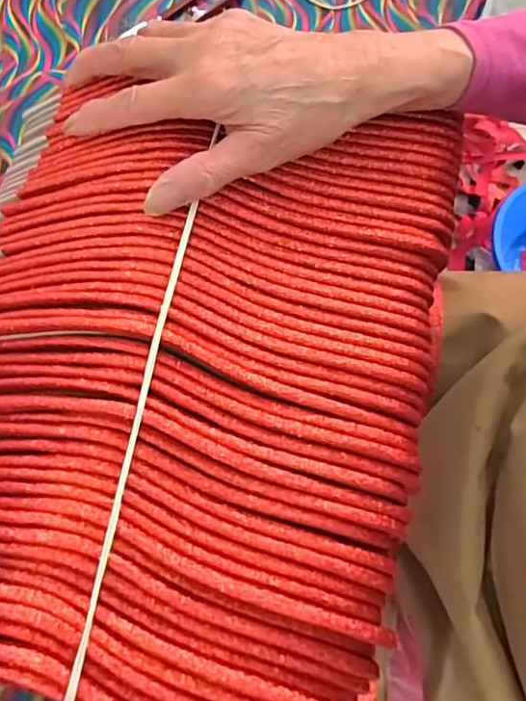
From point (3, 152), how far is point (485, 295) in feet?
1.278

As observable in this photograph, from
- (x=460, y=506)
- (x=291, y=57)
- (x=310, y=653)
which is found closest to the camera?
(x=291, y=57)

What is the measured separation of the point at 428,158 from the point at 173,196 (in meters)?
0.150

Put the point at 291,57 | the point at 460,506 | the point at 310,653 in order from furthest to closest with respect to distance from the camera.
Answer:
the point at 460,506 → the point at 310,653 → the point at 291,57

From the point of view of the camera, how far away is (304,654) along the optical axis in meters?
0.285

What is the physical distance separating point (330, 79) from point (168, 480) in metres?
0.206

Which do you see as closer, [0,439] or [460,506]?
[0,439]

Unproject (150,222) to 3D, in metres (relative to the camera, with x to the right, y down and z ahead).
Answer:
(-0.059, -0.068, 0.276)

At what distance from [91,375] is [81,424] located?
0.073 ft

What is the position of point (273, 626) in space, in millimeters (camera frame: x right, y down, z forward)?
(1, 113, 284)

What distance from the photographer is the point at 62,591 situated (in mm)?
268

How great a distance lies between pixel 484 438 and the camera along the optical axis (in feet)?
1.398

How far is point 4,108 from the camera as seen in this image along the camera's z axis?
350 millimetres

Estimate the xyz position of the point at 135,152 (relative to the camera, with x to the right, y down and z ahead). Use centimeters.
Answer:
(-7.0, -10.8, 27.8)

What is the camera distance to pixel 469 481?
42.9 cm

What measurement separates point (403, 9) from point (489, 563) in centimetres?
39.0

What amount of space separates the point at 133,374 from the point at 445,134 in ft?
0.727

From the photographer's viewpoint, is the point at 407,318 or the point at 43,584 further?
the point at 407,318

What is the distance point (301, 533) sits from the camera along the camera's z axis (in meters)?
0.291

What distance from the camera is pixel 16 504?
0.267m

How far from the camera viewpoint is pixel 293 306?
0.293 metres

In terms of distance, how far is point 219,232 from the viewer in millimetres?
286

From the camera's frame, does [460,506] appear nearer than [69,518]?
No
